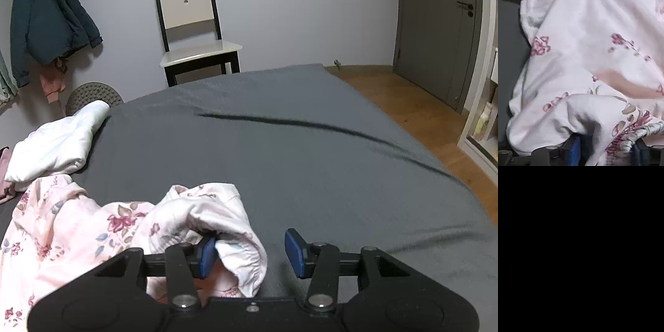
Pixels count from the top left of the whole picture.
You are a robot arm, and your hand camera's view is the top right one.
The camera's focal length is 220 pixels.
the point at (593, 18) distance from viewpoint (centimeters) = 21.9
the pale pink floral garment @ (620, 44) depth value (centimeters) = 20.0
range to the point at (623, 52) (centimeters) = 19.4
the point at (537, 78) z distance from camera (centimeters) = 17.7
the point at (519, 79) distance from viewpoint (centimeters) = 19.0
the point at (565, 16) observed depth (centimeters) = 21.7
